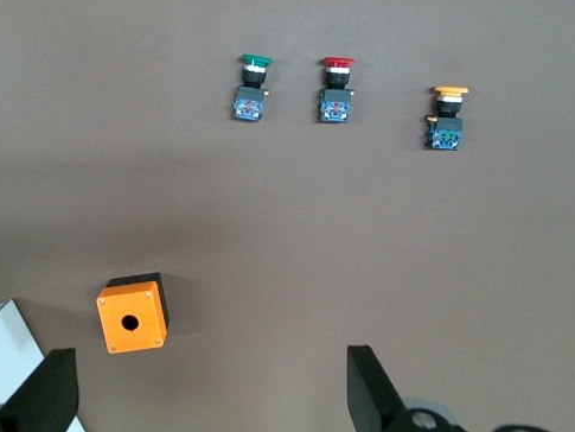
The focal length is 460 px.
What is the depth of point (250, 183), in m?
0.610
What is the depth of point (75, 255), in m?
0.629
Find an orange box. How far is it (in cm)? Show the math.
Location: (133, 310)
Endpoints: (126, 277), (140, 349)
Apparent span = √((140 − 126)² + (349 − 277)²) = 73 px
Physical span ≈ 9.6 cm
Distance = focal length × physical span / apparent span = 460 × 9.6 / 73 = 60.5 cm
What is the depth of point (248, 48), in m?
0.574
